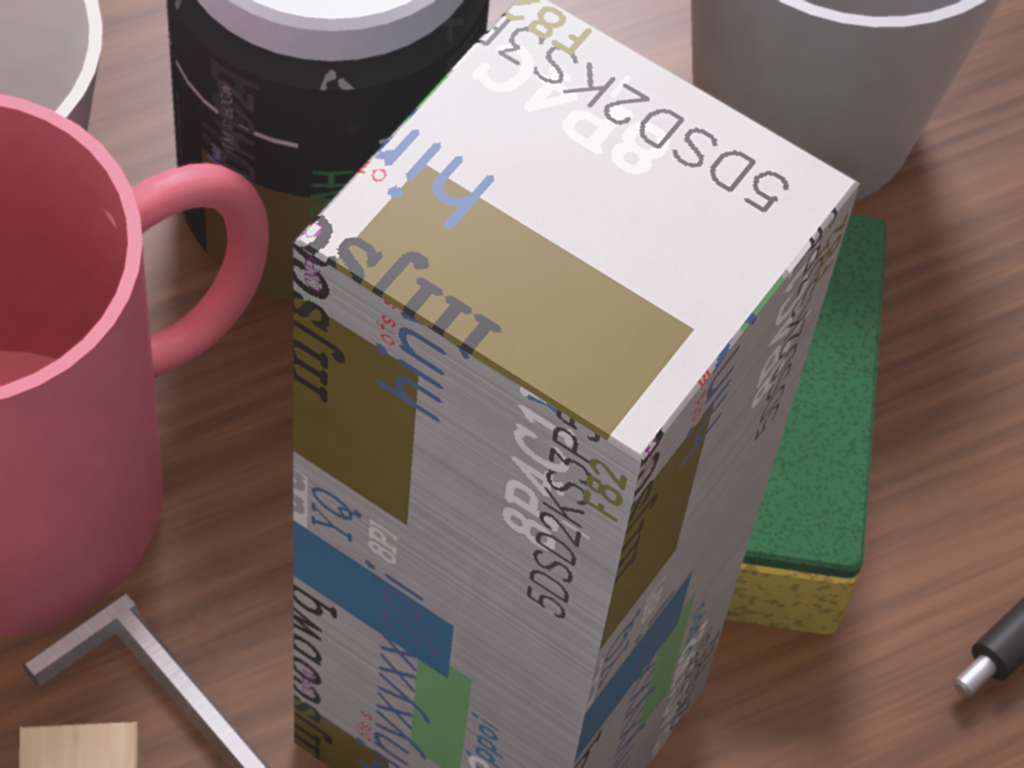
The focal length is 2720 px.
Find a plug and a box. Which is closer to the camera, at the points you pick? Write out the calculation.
Plug: pixel (995, 652), depth ≈ 66.2 cm
Box: pixel (542, 404), depth ≈ 45.4 cm
Compare the depths: 45.4 < 66.2
Closer: box
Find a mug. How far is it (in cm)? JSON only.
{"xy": [104, 386], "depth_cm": 59.1}
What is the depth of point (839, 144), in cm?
70.7
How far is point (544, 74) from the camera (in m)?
0.486
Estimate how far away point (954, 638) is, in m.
0.676
